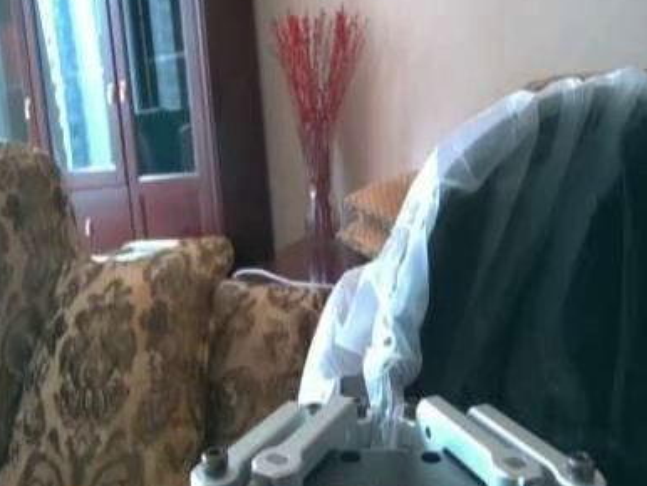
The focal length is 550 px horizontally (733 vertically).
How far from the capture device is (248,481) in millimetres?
129

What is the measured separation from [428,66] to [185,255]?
1.46 m

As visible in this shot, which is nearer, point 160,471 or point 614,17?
point 160,471

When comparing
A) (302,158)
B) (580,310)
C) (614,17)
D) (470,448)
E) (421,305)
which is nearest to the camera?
(470,448)

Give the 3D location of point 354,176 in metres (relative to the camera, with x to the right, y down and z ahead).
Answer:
(0.140, -0.226, 2.421)

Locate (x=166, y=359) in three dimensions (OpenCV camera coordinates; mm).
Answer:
(-276, 153, 987)

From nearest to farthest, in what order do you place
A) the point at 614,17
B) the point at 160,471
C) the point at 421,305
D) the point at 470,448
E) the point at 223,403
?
the point at 470,448 → the point at 421,305 → the point at 160,471 → the point at 223,403 → the point at 614,17

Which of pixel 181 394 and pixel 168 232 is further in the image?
pixel 168 232

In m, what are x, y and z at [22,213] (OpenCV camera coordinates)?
(-0.646, -0.049, 1.200)

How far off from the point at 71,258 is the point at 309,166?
114.6 centimetres

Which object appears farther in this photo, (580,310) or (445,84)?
(445,84)

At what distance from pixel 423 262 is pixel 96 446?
92.8 cm

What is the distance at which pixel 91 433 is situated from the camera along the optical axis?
0.98 m

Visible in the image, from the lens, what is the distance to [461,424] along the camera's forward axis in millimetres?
144

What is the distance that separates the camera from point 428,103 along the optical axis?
2243 mm

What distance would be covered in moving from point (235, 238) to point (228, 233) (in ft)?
0.14

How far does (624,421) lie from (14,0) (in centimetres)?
296.0

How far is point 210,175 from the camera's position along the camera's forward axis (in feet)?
7.41

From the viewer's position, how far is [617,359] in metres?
0.23

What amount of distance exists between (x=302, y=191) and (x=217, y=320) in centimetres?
149.8

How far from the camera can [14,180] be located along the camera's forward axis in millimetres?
1199

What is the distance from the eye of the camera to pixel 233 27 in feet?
7.73

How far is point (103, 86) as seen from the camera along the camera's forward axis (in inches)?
96.17
